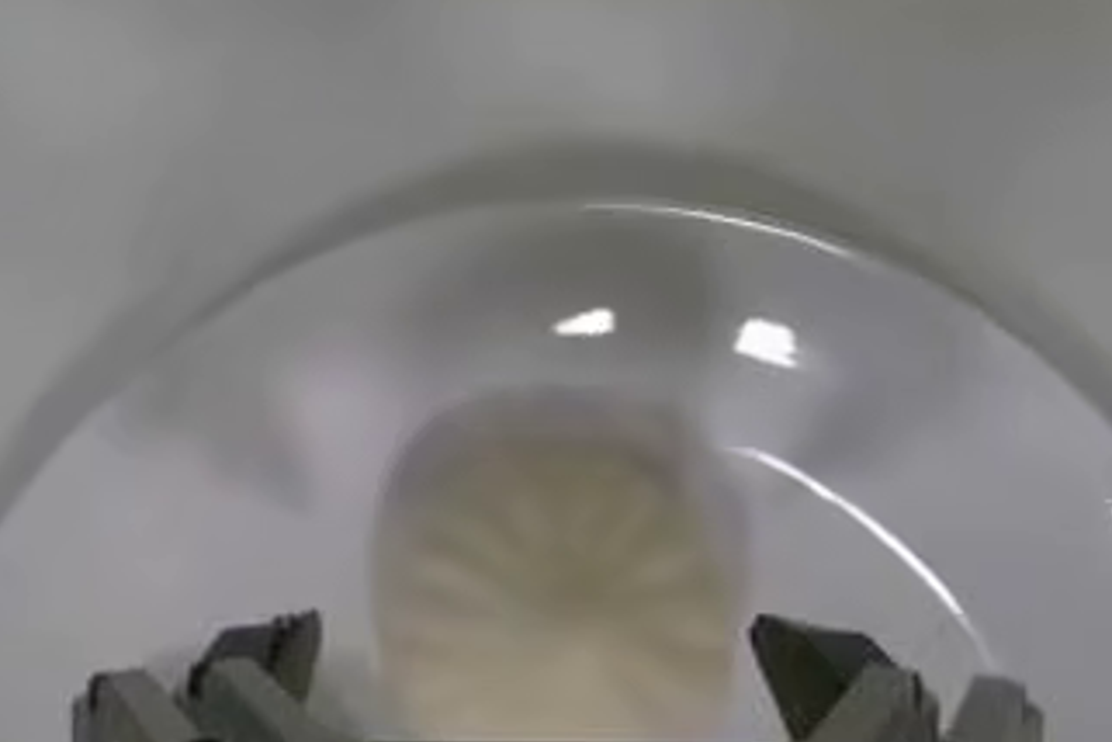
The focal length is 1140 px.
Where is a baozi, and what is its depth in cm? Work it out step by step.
Location: (552, 591)
Opposite edges: (372, 565), (743, 565)
Apparent size = 743 - 372 = 371 px
Real size ≈ 8.9 cm
Depth = focal length * real size / apparent size = 1140 * 8.9 / 371 = 27.3 cm
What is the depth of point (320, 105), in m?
0.29
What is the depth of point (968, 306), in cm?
26.8
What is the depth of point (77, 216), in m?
0.28
